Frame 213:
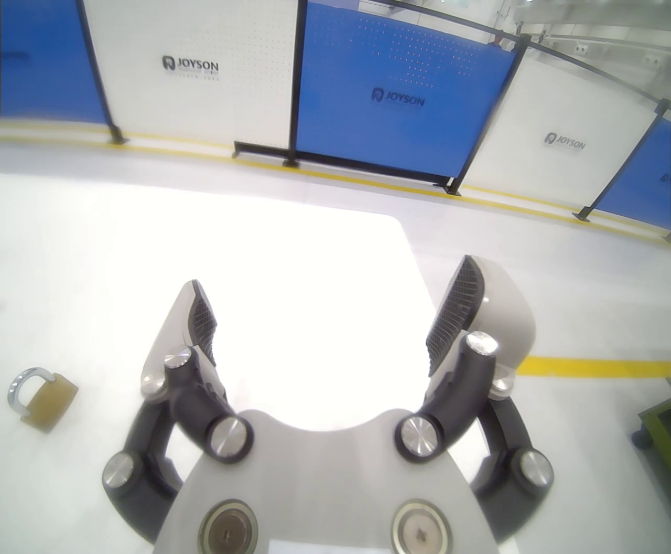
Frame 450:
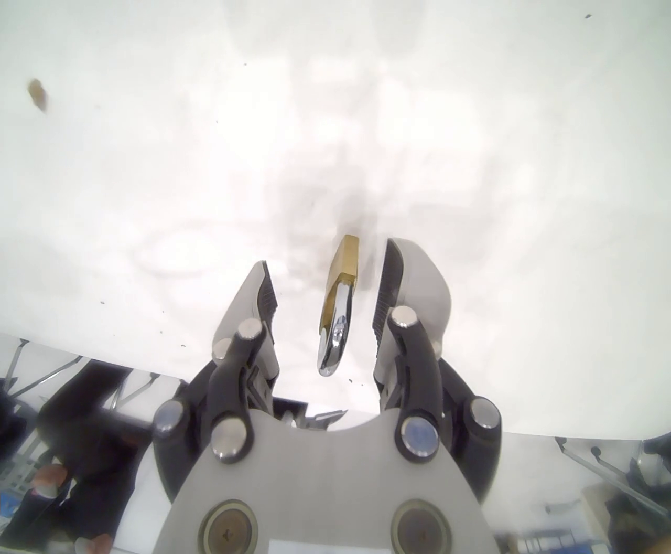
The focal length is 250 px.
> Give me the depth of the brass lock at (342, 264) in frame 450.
Roughly 0.113 m.
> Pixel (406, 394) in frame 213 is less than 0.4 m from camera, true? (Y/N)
Y
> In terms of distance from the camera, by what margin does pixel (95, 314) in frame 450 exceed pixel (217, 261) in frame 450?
Roughly 0.050 m.
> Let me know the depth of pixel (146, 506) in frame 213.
I'd estimate 0.060 m.
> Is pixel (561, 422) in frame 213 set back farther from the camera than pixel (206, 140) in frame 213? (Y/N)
N
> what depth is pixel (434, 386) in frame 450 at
Roughly 0.066 m from the viewpoint.
